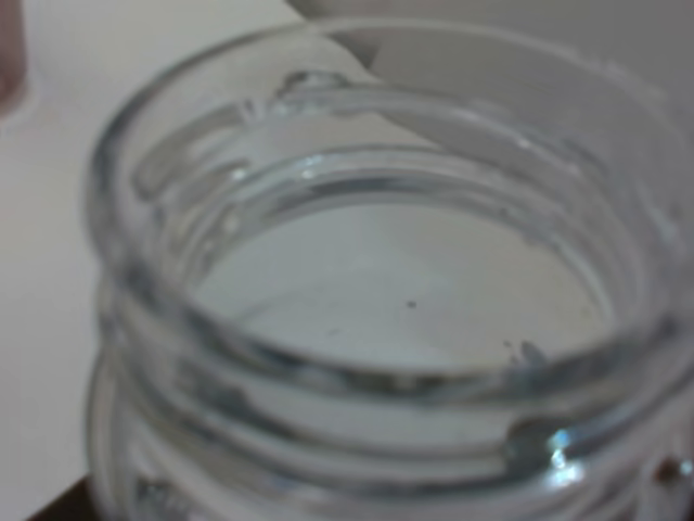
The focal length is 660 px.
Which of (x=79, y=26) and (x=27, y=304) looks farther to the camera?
(x=79, y=26)

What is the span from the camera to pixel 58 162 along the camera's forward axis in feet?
1.224

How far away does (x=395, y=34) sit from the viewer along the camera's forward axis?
0.447 meters

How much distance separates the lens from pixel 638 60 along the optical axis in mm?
354

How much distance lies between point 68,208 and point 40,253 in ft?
0.101

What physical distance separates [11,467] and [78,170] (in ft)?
0.536

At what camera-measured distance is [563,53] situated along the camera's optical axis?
38.1 cm

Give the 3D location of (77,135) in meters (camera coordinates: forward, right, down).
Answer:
(0.387, -0.158, -0.073)

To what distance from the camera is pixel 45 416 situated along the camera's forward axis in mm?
308

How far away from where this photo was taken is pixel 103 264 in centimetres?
34.5

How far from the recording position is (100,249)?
1.138 feet

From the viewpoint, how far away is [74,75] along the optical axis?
16.03 inches

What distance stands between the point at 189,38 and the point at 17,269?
0.674 feet

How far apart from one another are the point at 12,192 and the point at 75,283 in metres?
0.063

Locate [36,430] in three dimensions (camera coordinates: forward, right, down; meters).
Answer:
(0.304, -0.143, 0.077)

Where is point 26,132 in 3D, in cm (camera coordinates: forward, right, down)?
(37.7, -18.2, -7.2)

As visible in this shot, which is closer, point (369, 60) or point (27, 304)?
point (27, 304)

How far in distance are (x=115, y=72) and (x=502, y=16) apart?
0.241 metres

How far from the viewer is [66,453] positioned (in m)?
0.304

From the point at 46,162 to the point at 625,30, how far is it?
1.057 ft

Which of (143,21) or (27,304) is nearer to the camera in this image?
(27,304)
